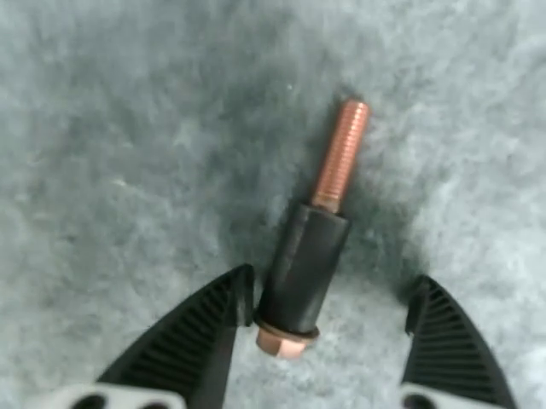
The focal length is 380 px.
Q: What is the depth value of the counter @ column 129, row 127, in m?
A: The camera is 0.113m from the counter @ column 129, row 127.
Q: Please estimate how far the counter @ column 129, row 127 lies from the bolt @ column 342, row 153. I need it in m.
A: Somewhere around 0.062m.
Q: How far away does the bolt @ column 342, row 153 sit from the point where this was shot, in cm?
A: Somewhere near 10.5cm.
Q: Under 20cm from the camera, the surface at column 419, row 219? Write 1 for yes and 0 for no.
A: 1
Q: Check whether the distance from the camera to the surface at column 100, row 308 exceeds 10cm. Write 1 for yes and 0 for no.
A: 1
